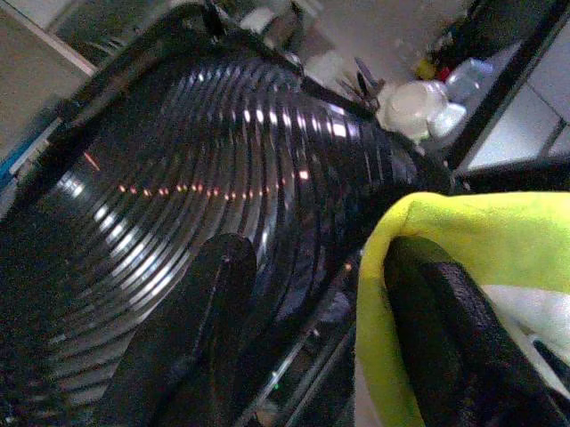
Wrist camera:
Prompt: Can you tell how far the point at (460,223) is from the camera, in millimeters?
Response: approximately 92 mm

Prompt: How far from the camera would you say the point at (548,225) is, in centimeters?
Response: approximately 8.4 cm

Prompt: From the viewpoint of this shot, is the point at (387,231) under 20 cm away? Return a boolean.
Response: true

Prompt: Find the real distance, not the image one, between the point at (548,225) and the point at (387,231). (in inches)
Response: approximately 1.4 in

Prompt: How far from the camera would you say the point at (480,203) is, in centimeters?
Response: approximately 9.0 cm

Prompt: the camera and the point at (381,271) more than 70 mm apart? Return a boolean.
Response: true

